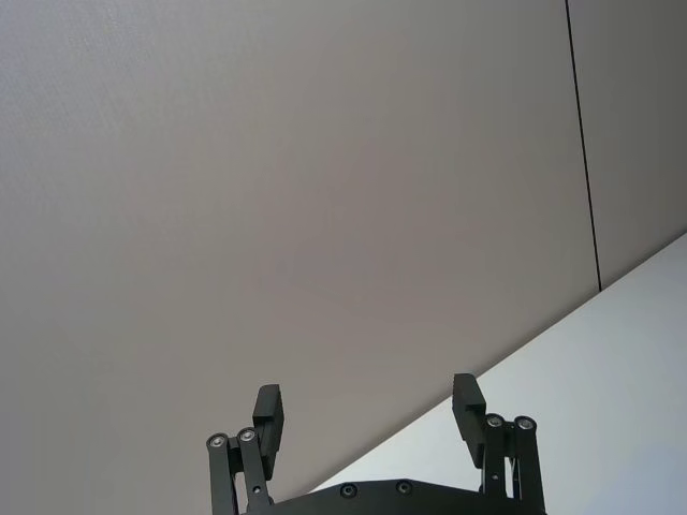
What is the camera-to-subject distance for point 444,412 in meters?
0.394

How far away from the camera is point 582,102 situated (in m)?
0.465

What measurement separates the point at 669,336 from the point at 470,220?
0.756 feet

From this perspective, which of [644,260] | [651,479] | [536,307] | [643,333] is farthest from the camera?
[644,260]

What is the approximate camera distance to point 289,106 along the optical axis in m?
0.312

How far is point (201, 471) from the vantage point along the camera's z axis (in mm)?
349

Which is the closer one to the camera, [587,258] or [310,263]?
[310,263]

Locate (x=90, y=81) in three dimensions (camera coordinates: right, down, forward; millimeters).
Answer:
(-152, -108, 253)

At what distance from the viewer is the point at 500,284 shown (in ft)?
1.546

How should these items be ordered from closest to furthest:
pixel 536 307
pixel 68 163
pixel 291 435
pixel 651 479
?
pixel 68 163
pixel 651 479
pixel 291 435
pixel 536 307

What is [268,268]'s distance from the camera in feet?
1.096

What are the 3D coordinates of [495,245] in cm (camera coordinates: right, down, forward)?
(16.4, -1.5, 45.2)

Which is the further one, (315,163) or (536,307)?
(536,307)

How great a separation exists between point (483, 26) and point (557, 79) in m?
0.117

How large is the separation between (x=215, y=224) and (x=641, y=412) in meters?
0.378

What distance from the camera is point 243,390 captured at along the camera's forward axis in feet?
1.145

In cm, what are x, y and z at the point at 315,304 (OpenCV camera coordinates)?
(-2.3, 3.8, 36.2)

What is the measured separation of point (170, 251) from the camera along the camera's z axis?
0.971 ft

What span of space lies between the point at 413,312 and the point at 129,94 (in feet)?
0.986

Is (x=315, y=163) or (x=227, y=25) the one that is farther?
(x=315, y=163)

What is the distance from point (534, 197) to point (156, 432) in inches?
16.96

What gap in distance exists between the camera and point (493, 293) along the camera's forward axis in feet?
1.538

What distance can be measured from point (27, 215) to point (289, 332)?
0.200 m
